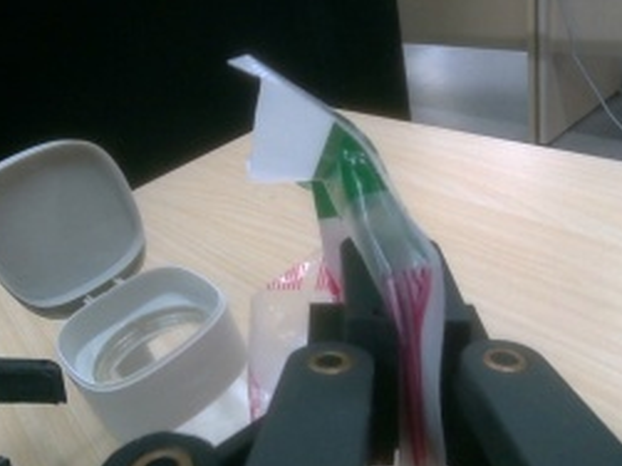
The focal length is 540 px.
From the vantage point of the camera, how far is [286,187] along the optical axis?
57.5cm

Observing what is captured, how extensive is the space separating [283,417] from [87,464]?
0.315 m

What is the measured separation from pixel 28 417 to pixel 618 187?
48.1cm

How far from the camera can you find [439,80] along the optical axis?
2492 millimetres

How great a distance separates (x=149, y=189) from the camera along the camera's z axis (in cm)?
65.0

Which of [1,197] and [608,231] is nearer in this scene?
[1,197]

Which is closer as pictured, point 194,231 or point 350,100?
point 194,231

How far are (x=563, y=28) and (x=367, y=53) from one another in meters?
0.606

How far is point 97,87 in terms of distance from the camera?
950mm

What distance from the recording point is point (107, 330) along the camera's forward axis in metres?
0.274

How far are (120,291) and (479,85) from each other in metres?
2.305

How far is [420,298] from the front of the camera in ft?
0.266

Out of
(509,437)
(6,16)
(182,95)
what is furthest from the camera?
(182,95)

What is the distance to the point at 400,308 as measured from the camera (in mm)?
82

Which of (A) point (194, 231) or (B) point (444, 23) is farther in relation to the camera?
(B) point (444, 23)

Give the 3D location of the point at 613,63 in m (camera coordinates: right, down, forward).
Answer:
(1.079, -0.605, 1.867)

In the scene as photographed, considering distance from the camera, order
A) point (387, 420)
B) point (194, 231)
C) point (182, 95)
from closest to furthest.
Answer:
point (387, 420)
point (194, 231)
point (182, 95)

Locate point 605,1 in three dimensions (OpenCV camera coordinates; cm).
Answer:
(79.8, -62.6, 141.6)

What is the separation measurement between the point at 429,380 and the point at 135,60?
1020 millimetres

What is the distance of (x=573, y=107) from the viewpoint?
1.783 metres

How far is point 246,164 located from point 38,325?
288 millimetres

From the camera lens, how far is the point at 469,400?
6.6cm

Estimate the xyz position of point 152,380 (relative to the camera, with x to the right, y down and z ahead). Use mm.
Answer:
(-65, 61, 225)
